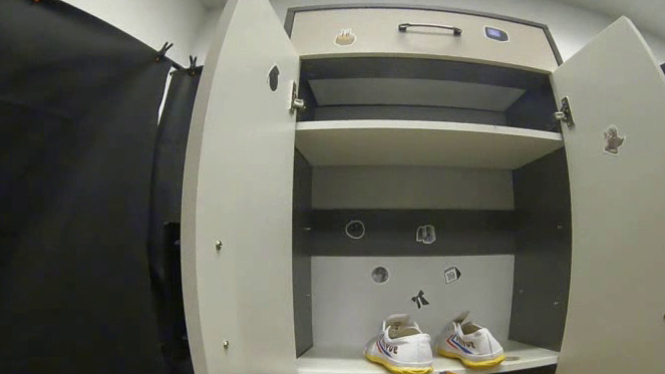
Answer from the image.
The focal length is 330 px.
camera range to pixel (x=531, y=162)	23.5 in.
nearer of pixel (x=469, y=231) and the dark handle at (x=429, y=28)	The dark handle at (x=429, y=28).
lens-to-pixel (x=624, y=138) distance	11.4 in.
